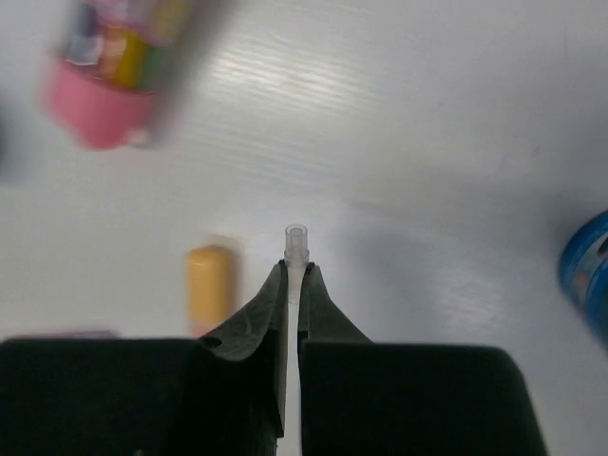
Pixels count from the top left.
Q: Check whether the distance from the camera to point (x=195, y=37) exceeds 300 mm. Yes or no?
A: No.
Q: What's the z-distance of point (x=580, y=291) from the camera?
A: Around 143 mm.
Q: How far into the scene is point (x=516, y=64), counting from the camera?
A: Around 148 mm.
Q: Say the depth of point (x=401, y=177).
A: Around 174 mm.
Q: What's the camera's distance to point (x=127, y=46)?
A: Around 158 mm.
